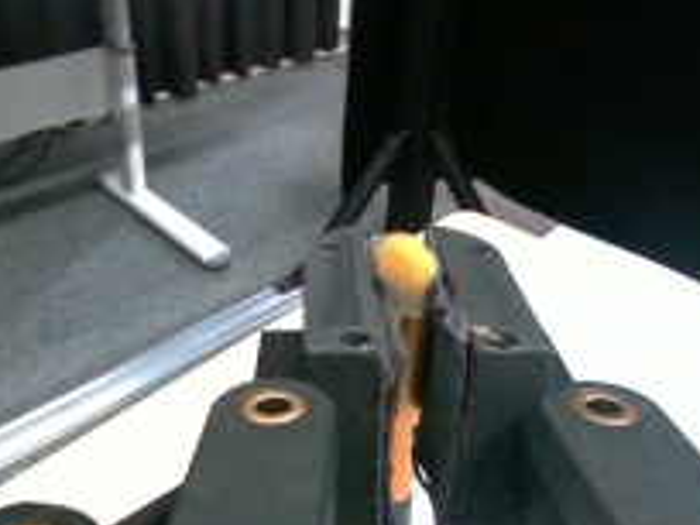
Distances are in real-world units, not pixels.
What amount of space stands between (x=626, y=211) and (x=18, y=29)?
1519 millimetres

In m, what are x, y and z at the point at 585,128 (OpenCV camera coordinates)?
(0.433, -0.247, 1.391)

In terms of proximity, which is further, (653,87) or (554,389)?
(653,87)

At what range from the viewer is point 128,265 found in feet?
5.48

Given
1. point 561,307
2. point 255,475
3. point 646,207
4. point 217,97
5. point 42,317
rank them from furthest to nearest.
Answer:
point 217,97 → point 42,317 → point 646,207 → point 561,307 → point 255,475

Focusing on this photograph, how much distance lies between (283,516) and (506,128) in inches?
59.92

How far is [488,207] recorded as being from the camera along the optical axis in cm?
168.4

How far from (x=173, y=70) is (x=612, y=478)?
2.47 meters

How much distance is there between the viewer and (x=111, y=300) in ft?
5.13

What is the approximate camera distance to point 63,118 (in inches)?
66.33

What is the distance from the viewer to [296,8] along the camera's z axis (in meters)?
2.64

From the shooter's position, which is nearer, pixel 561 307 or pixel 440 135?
pixel 561 307

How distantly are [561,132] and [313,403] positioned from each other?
1.44m

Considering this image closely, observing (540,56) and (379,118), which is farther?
(379,118)

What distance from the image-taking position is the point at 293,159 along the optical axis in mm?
2152

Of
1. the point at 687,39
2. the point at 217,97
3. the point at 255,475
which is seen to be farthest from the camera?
the point at 217,97

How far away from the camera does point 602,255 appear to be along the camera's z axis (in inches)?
25.05

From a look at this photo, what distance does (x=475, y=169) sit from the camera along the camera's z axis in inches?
63.67

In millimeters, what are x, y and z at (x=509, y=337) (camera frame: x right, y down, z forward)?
(17, 8, 81)

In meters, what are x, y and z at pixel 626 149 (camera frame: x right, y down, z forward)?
(0.492, -0.202, 1.346)

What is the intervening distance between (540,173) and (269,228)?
675 mm

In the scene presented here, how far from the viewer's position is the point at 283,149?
2.21 metres

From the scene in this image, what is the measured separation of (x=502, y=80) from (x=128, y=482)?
1233mm
